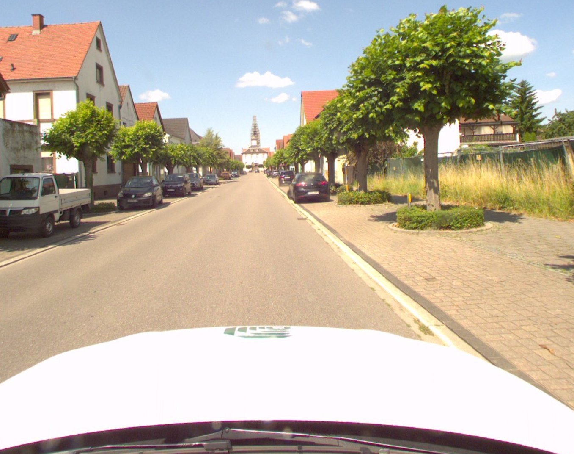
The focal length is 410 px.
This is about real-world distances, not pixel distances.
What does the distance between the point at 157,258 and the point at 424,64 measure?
6468 millimetres

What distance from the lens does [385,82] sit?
942cm

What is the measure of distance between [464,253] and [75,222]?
10.9m

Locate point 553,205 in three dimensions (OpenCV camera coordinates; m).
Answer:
(6.49, -0.60, 10.75)

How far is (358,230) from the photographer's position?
411 inches

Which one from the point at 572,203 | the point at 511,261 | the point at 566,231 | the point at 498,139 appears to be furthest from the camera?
the point at 498,139

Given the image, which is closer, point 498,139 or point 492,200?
point 492,200

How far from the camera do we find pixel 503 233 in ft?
29.2

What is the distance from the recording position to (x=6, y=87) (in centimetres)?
1536

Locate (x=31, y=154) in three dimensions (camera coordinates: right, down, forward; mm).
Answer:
(-12065, -3308, 18041)

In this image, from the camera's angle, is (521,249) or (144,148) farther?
(144,148)

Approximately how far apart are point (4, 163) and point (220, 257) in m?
14.1

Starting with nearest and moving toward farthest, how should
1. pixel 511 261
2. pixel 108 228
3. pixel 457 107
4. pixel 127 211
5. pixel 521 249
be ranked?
pixel 511 261 → pixel 521 249 → pixel 457 107 → pixel 108 228 → pixel 127 211

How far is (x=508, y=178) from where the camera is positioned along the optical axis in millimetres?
12527

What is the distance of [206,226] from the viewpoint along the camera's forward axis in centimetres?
1169

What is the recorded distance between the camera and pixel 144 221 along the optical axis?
1413cm

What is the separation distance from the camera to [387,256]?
296 inches

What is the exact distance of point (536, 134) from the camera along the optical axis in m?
47.8

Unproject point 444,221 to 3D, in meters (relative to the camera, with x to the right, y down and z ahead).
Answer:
(3.44, -0.17, 9.50)

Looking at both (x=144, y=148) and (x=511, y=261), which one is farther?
(x=144, y=148)

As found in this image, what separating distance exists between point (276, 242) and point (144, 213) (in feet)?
33.2

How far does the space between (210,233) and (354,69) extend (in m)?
5.37

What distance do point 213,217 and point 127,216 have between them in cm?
403
